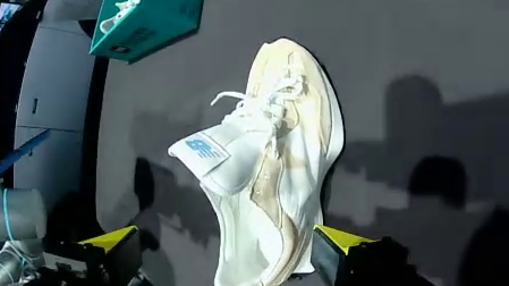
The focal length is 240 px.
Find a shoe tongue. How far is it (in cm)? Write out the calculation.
Position in the image: (222, 154)
Opposite edges: (203, 131), (251, 176)
Size in the image = √((251 − 203)² + (176 − 131)²) = 66 px
True size ≈ 5.3 cm
Distance = focal length × true size / size in the image = 240 × 5.3 / 66 = 19.3 cm
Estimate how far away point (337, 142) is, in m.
0.237
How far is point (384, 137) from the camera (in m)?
0.213
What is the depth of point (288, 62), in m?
0.236
